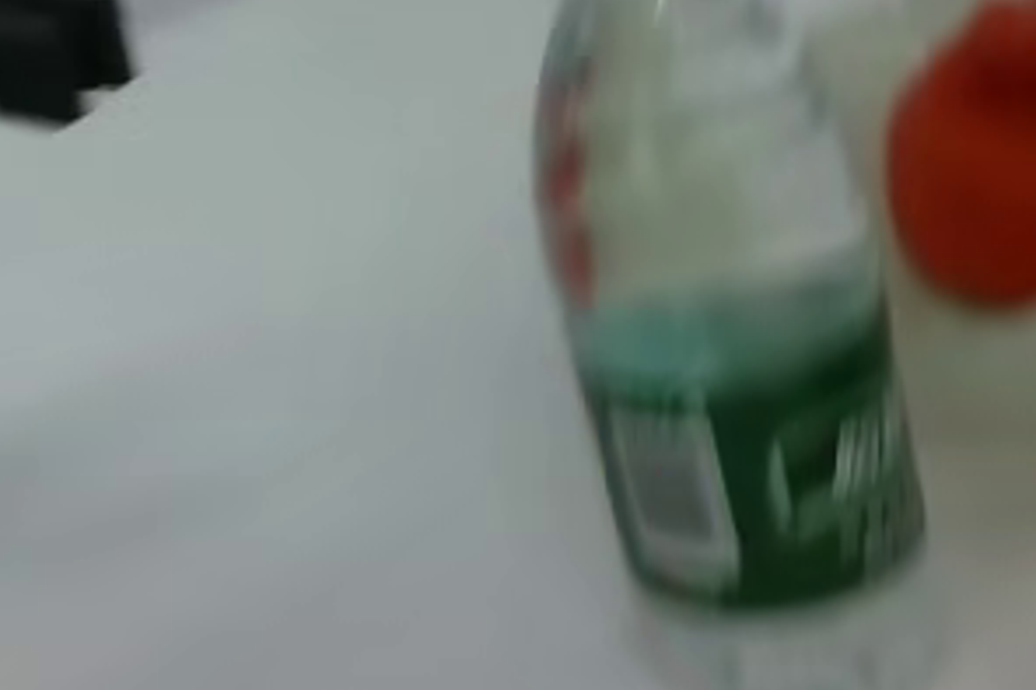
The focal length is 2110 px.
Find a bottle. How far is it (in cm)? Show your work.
Pixel: (708, 246)
Endpoints: (565, 310), (871, 233)
Apparent span = √((871 - 565)² + (310 - 233)²) = 316 px
Actual span ≈ 5.5 cm
Depth = focal length · actual span / apparent span = 2110 · 5.5 / 316 = 36.7 cm
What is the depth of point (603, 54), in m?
0.367
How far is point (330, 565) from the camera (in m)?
0.497
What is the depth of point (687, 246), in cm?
36.5
